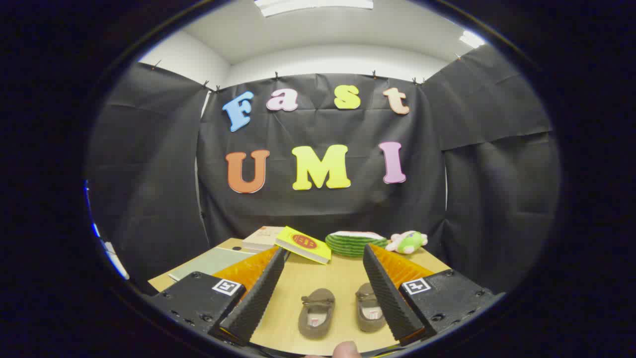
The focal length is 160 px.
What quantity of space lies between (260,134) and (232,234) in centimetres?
81.7

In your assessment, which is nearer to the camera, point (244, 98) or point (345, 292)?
point (345, 292)

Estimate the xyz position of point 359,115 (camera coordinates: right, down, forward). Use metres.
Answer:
(0.239, -0.535, 0.983)

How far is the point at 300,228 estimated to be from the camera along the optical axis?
971 mm

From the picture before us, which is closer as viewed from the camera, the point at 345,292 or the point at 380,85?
the point at 345,292

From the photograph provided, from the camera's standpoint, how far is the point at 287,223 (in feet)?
3.191

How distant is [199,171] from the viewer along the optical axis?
0.943 m

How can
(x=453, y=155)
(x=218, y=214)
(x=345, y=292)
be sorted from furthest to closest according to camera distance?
(x=218, y=214)
(x=453, y=155)
(x=345, y=292)

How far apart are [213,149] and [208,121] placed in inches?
12.32

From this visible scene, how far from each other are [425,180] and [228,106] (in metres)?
1.595

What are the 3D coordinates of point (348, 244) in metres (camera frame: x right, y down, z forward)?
(0.110, 0.303, 0.673)

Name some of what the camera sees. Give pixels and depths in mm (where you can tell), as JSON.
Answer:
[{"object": "grey-green board", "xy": [211, 262]}, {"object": "yellow book", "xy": [304, 244], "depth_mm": 683}, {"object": "wooden table", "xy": [343, 271], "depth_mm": 574}, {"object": "small green soft toy", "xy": [408, 241], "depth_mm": 601}, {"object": "green striped cushion", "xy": [354, 243], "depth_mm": 662}]

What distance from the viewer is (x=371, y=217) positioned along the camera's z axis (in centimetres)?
97.6

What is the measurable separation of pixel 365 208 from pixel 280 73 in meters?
1.411

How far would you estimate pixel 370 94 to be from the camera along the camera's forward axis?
0.976m

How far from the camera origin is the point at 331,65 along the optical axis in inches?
40.29

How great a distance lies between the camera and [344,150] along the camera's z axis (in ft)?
3.249

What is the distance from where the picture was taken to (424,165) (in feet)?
3.079
